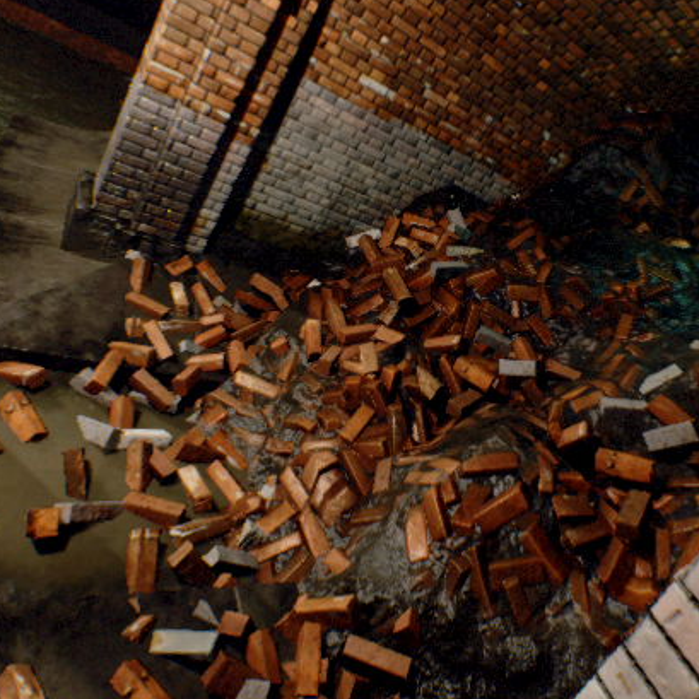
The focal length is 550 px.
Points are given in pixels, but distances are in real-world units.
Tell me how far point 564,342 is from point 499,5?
298 centimetres

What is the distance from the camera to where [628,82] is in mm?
5016

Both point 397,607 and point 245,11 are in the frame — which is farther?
point 245,11

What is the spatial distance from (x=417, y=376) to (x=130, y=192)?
279cm

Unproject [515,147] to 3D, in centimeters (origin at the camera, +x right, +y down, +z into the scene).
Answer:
(180, -219, 551)

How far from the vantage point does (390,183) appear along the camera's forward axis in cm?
540

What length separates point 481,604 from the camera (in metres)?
2.85

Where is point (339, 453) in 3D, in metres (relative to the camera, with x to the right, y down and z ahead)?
(-0.04, 0.62, 3.56)

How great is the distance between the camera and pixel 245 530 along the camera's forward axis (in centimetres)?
348

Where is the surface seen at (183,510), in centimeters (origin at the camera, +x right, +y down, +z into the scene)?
(-89, 86, 337)

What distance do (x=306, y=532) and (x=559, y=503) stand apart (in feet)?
4.86

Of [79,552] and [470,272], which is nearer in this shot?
[79,552]

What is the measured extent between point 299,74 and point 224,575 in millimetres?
3740

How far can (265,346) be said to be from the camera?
14.6ft

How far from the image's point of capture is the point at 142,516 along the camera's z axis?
336 cm

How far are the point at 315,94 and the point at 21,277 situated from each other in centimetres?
265

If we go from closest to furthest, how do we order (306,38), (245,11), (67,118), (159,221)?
(245,11)
(306,38)
(159,221)
(67,118)

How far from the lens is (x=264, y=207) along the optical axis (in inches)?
204

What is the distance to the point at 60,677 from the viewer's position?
2.48 meters

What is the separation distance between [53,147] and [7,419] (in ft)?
13.2

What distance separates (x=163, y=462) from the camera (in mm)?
3605

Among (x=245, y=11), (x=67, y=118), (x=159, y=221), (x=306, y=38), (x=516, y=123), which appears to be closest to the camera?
(x=245, y=11)
